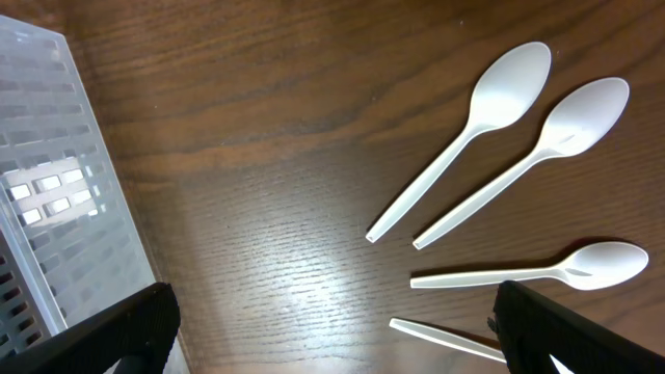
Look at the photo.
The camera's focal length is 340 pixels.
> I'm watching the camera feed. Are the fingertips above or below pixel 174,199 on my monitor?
Below.
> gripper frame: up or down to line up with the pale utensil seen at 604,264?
Down.
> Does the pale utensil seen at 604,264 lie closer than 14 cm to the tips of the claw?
no
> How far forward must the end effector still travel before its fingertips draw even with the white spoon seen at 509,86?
About 0.145 m.
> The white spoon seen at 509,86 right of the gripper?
yes
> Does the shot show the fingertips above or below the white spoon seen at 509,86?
Below.
